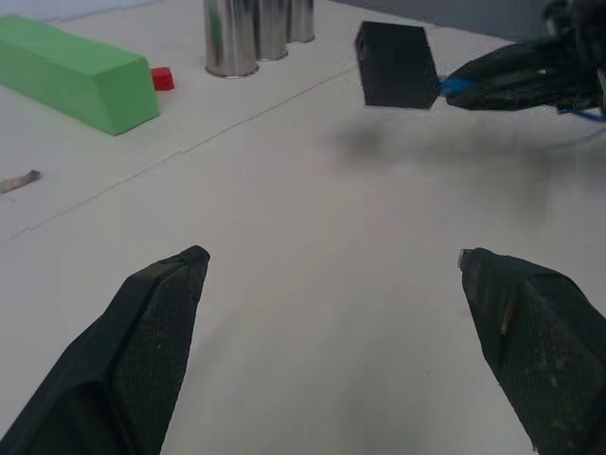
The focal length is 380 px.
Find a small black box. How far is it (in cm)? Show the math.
Pixel: (396, 63)
Edge pixels: (396, 25), (396, 106)
Span in pixels = 106 - 25 = 81 px
Real span: about 5.5 cm
Distance = focal length * real span / span in pixels = 380 * 5.5 / 81 = 25.8 cm
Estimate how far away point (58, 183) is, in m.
0.275
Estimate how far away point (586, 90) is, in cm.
24.0
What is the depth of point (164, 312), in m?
0.075
